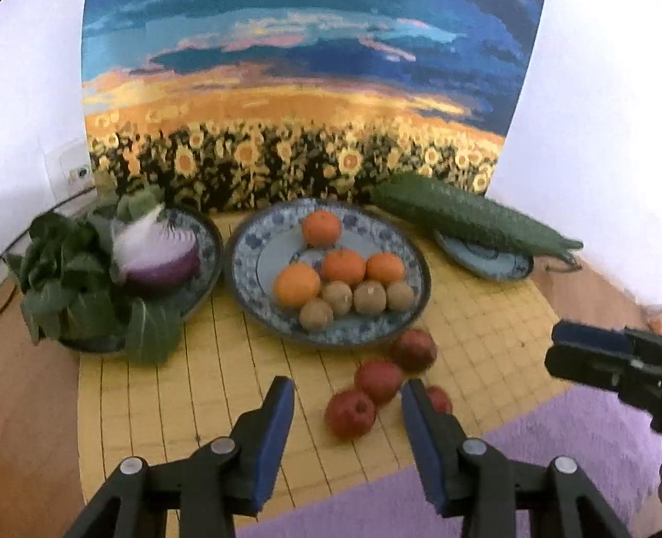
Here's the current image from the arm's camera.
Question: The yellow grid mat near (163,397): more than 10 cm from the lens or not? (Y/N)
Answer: Y

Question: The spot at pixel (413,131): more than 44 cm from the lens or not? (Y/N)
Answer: N

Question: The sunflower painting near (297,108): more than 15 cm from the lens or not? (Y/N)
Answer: Y

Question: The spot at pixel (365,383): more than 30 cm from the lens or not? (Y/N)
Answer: N

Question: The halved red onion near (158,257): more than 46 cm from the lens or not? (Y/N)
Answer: N

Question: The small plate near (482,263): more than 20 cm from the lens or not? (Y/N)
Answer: Y

